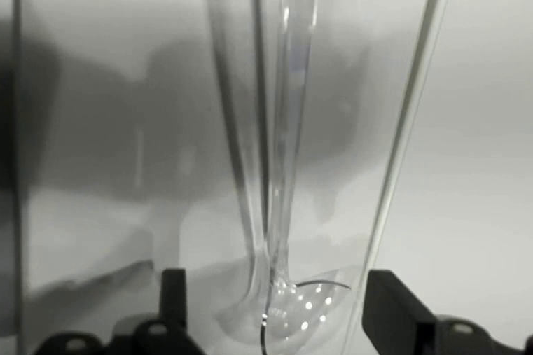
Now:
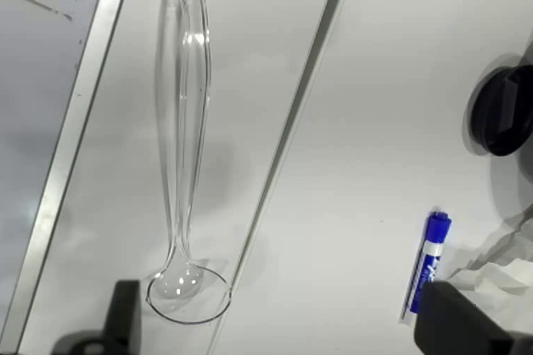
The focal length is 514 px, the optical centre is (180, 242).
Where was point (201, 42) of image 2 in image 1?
out of view
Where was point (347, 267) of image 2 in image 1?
[524, 204]
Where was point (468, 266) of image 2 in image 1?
out of view
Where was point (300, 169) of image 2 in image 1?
[454, 62]
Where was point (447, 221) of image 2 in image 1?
out of view
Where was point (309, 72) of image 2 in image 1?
out of view
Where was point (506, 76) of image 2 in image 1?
out of view
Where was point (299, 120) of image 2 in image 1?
out of view
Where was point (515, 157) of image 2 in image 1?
out of view
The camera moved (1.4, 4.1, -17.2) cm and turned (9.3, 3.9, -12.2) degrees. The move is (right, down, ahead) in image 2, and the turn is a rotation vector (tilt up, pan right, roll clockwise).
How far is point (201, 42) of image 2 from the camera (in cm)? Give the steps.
In image 1: out of view, so can't triangulate
Estimated depth ≈ 32.0 cm
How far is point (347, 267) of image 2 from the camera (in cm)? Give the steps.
In image 1: (524, 204)
Lens distortion: small
Without the rotation = (524, 204) rotated by (-9.3, -3.9, 12.2) degrees = (471, 355)
Disparity in x = 471 - 347 = 124 px
Pixels from centre = 471 - 180 = 291 px
Depth = (focal length * move right - pixels from centre * move ahead) / disparity = (514 * 1.4 - 291 * (-17.2)) / 124 = (719.6 - (-5005.2)) / 124 = 5724.8 / 124 = 46.2 cm
